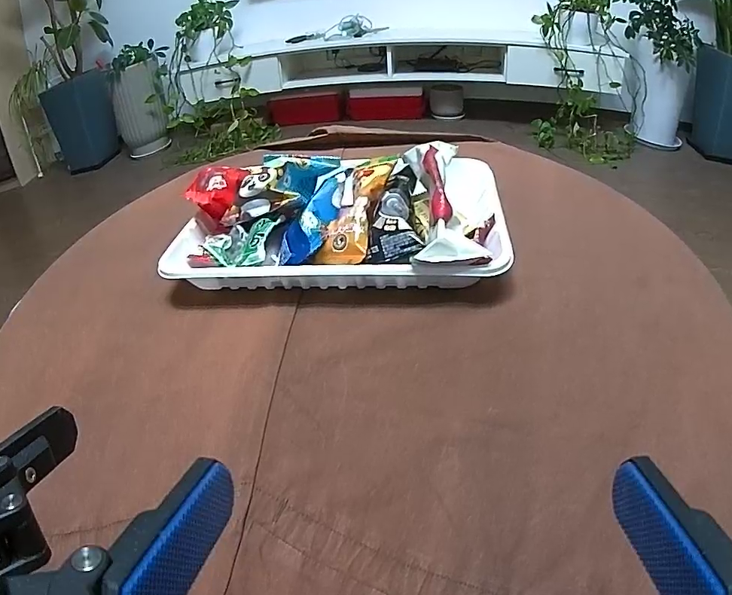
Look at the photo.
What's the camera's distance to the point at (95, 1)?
183.4 centimeters
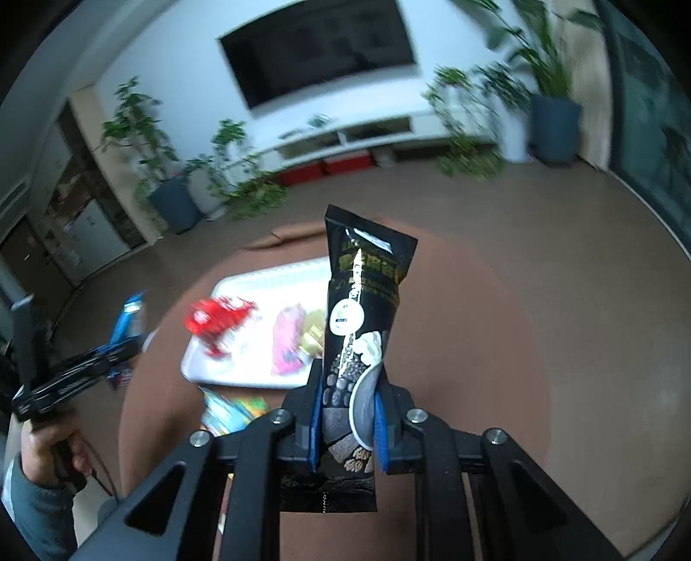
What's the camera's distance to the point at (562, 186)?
132.2 centimeters
